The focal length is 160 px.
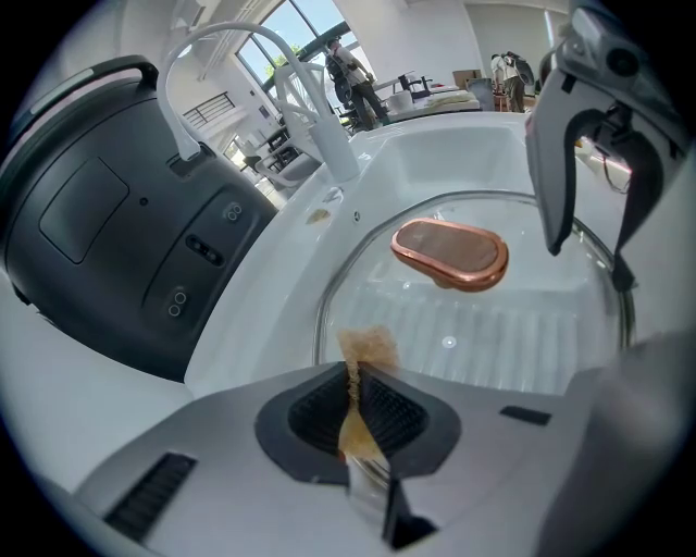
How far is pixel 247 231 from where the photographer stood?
360mm

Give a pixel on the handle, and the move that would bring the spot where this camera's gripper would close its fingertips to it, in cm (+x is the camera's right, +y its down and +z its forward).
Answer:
(450,252), offset (4.6, -6.6, -3.1)

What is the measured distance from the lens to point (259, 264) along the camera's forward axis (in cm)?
23.2

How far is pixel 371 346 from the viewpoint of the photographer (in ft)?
0.37

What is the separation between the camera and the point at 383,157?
33.2 cm

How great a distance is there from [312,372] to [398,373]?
1.98 inches

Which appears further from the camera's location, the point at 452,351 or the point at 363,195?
the point at 363,195

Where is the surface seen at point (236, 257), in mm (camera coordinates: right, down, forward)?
(-265, -46, 333)

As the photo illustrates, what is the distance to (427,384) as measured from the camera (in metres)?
0.07

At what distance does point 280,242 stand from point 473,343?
0.921ft

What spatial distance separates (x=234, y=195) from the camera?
0.33 meters

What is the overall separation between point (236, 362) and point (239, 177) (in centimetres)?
44.7

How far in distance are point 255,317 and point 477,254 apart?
22.9 cm

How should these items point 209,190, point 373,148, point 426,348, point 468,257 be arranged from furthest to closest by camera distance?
point 373,148 > point 209,190 > point 426,348 > point 468,257

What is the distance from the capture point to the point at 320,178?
0.31 m

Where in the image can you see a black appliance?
[110,219]

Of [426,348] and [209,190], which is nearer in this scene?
[426,348]

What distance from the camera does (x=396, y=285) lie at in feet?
0.61

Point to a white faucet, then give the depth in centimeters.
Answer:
(335, 149), 24.5 centimeters

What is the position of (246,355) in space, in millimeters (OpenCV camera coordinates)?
(-123, 92, 162)

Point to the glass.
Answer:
[488,325]
